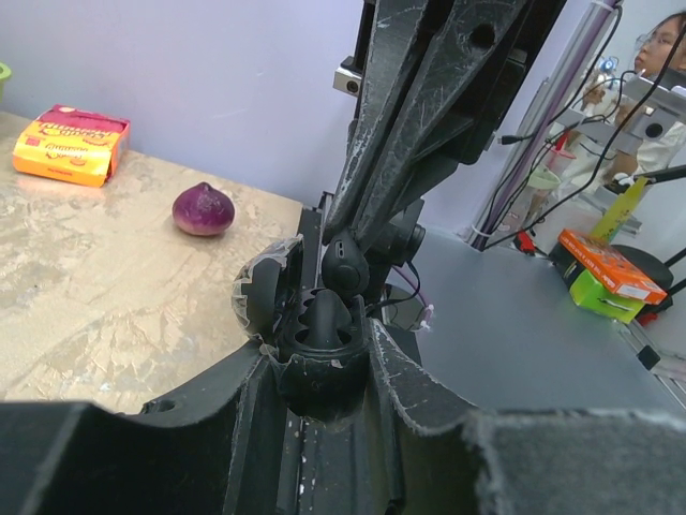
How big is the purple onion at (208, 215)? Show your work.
Actual size ≈ 6.9 cm
Endpoints: (179, 196), (227, 228)
Apparent size = sqrt((227 - 179)^2 + (228 - 196)^2) = 58 px
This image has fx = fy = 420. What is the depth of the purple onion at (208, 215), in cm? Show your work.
Distance from the camera = focal length * actual size / apparent size = 420 * 6.9 / 58 = 50.0 cm
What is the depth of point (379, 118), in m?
0.138
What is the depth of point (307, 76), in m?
0.658
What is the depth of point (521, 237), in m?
0.847
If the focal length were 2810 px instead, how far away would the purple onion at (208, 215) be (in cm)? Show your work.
Distance from the camera = focal length * actual size / apparent size = 2810 * 6.9 / 58 = 334.3 cm
